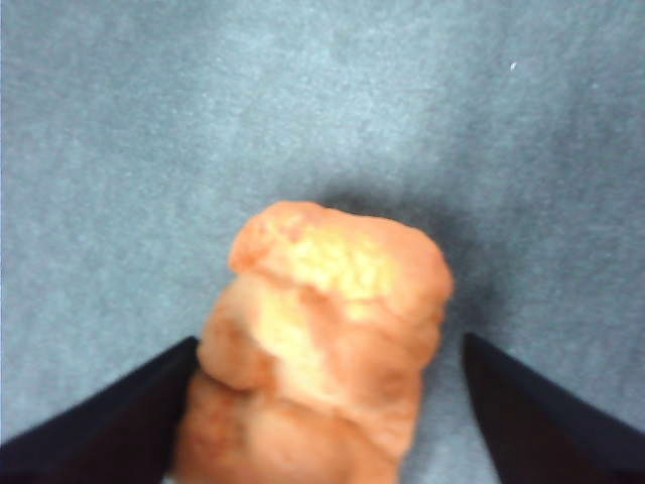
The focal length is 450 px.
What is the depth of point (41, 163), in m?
0.154
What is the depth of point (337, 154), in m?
0.144
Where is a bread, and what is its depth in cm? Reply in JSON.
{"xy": [320, 337], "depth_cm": 9.8}
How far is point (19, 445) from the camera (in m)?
0.073
